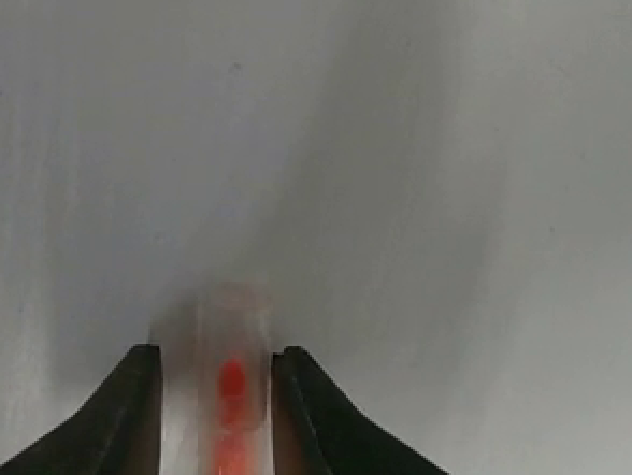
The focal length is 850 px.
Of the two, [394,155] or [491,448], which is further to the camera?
[491,448]

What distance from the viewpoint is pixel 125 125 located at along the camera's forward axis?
5.34 inches

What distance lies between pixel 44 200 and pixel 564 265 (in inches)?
3.59

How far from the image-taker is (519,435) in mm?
164

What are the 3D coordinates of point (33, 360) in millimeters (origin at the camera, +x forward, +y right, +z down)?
(146, -50, 22)

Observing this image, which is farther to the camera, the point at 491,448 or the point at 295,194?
the point at 491,448

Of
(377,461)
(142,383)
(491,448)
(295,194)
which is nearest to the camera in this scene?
(377,461)

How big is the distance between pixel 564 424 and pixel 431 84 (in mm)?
71

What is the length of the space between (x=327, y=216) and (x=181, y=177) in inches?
1.01

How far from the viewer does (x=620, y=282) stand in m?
0.157

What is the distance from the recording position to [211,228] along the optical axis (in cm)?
14.3

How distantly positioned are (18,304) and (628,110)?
0.109m

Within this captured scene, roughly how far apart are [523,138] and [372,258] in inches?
1.27

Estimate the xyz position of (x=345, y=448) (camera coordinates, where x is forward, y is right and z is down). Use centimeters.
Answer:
(9.8, 0.3, 2.4)

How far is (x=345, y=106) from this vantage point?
5.51 inches

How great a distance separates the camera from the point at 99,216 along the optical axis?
5.50 inches

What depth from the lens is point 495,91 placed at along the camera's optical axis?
14.3 cm

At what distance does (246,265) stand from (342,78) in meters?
0.036

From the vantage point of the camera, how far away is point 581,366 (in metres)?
0.162

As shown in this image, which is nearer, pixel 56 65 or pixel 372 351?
pixel 56 65

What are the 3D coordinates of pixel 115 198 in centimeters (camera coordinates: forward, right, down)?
(13.9, -3.4, -0.6)

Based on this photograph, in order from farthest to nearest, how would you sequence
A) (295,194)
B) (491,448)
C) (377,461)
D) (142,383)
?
(491,448)
(295,194)
(142,383)
(377,461)

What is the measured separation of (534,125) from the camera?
5.73 inches
